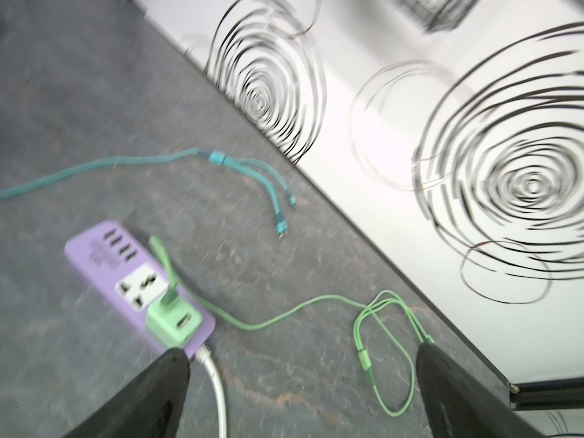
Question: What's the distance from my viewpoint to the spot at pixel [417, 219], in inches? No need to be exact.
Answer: Its depth is about 18 in.

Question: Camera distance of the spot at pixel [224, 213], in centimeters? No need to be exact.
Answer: Roughly 38 cm.

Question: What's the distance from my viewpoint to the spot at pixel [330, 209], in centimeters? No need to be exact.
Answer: Roughly 49 cm from the viewpoint.

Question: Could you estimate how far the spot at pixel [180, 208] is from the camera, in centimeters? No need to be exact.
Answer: Depth: 35 cm.

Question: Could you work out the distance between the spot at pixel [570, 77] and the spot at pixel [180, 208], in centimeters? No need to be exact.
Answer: roughly 51 cm

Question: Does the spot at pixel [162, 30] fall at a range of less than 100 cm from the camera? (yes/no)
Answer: Yes.

